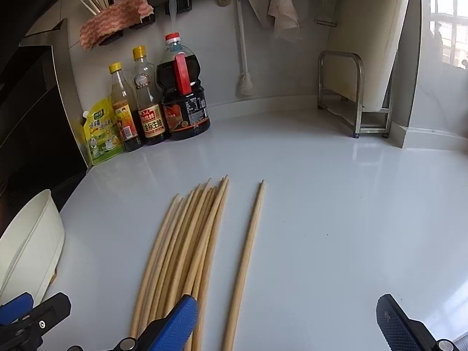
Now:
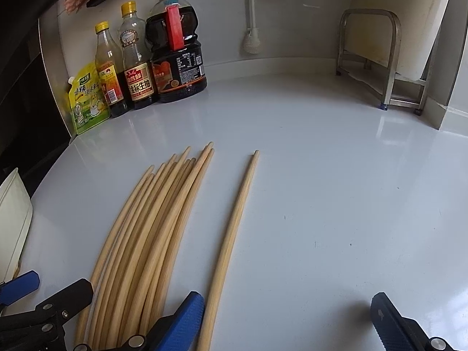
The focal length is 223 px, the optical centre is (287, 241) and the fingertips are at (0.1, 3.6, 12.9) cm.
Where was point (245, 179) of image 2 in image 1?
[256, 203]
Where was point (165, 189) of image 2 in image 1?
[198, 211]
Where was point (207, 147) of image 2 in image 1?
[224, 178]
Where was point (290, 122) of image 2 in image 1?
[283, 156]
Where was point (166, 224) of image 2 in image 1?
[202, 239]
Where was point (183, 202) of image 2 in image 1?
[212, 221]
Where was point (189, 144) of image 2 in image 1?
[210, 176]
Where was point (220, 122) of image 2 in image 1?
[229, 158]
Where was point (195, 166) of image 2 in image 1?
[218, 192]
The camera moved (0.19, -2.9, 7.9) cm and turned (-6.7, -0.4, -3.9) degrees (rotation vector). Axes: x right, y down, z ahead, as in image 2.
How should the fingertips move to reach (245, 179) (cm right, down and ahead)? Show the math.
In image 1: (256, 203)
Lens distortion: too large to triangulate
Depth by eye ~ 16.9 cm
Right of the camera ~ -3.2 cm
Down from the camera ~ -4.9 cm
Offset = (right, down, depth) - fingertips = (-3.2, -4.9, 16.9) - (0.1, 3.6, 12.9) = (-3.3, -8.5, 4.0) cm
Between the fingers? no
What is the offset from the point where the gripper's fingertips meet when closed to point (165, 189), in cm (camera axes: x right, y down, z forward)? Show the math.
In image 1: (198, 211)
Lens distortion: too large to triangulate
Depth by eye ~ 16.1 cm
Right of the camera ~ -10.0 cm
Down from the camera ~ -4.2 cm
Offset = (right, down, depth) - fingertips = (-10.0, -4.2, 16.1) - (0.1, 3.6, 12.9) = (-10.1, -7.8, 3.2) cm
Between the fingers? no
